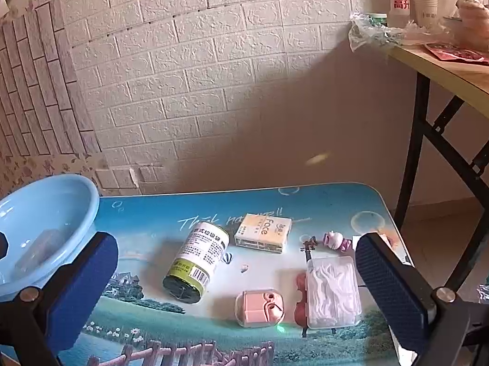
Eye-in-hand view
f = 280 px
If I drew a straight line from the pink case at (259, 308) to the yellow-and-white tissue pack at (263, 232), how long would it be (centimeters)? 11.4 cm
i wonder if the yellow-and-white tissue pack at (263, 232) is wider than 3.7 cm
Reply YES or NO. YES
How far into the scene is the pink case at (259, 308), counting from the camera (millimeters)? 241 mm
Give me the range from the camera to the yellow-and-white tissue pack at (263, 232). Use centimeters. 34.3 cm
